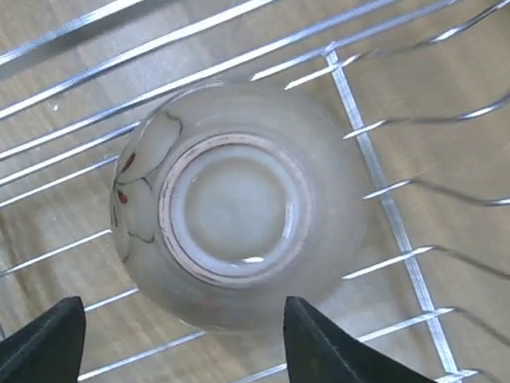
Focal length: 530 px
Which direction, right or left, would a robot push the rack at x=326, y=63 to get it to the beige bowl at x=240, y=211? left
With the beige bowl at x=240, y=211 as the destination, does the rack at x=326, y=63 travel closer to the camera or farther from the camera? closer
I need to know whether the beige bowl at x=240, y=211 is too wide for fingers that open to 50 millimeters. Is it? Return a boolean. True
In the photo, compared with the beige bowl at x=240, y=211, is the rack at x=326, y=63 down or up? up
